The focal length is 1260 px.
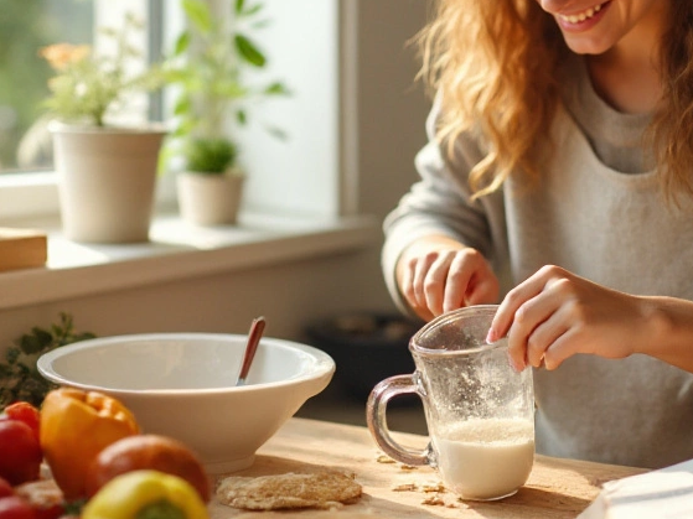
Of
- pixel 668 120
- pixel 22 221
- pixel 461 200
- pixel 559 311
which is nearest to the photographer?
pixel 559 311

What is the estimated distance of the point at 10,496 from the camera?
3.22ft

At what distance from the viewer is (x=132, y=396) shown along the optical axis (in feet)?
3.86

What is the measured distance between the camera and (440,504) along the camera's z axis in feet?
3.69

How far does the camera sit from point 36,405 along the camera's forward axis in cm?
136

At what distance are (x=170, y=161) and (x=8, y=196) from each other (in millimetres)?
362

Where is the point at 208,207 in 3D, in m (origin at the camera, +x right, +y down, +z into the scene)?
(-0.22, -0.08, 2.07)

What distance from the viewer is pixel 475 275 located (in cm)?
139

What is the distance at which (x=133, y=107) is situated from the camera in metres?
2.22

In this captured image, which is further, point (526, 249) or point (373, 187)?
point (373, 187)

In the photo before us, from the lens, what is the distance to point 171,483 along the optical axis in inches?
36.8

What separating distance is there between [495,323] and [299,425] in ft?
1.26

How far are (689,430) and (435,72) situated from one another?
108 cm

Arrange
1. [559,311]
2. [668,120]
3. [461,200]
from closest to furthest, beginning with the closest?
[559,311] < [668,120] < [461,200]

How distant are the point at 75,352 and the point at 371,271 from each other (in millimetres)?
1014

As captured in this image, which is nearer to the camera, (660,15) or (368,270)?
(660,15)

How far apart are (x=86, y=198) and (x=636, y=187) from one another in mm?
777

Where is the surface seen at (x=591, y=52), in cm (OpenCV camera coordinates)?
(27, -23, 138)

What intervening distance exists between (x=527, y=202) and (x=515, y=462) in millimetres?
556

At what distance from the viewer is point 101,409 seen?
109 cm

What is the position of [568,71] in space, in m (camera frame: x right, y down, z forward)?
(0.29, -0.24, 1.60)

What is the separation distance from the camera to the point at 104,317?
5.60 feet
